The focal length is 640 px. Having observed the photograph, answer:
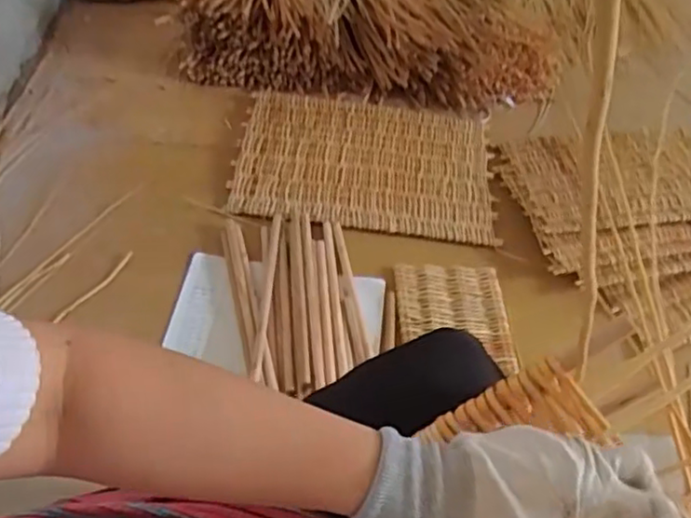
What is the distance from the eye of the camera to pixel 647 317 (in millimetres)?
1120

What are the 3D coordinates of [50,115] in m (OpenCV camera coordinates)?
(-0.595, -0.292, 1.313)

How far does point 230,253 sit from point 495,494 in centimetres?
85.5

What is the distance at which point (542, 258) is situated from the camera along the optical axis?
3.778 feet

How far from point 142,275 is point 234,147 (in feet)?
1.08

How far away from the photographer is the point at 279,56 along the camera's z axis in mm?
1364

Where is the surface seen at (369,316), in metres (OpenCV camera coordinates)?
(0.040, 0.095, 1.066)

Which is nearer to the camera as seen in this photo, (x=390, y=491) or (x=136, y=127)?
(x=390, y=491)

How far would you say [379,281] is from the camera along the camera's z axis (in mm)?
1126

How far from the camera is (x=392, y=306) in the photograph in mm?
1102

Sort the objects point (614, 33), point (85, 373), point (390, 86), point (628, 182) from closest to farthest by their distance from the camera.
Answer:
point (85, 373) → point (628, 182) → point (390, 86) → point (614, 33)

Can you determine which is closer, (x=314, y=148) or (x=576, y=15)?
(x=314, y=148)

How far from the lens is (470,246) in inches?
46.96

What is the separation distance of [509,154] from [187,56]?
72.3 cm

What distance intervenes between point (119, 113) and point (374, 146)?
0.53m

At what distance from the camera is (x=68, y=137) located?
126.9 cm

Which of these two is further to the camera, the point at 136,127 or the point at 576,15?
the point at 576,15

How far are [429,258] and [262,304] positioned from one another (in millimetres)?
329

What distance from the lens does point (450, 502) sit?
1.158 ft

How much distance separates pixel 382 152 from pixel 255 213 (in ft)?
0.99

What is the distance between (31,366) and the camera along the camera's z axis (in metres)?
0.33

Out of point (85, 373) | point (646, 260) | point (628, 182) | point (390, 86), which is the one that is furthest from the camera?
point (390, 86)

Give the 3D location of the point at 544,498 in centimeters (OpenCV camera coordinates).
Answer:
(11.0, 13.2, 35.0)
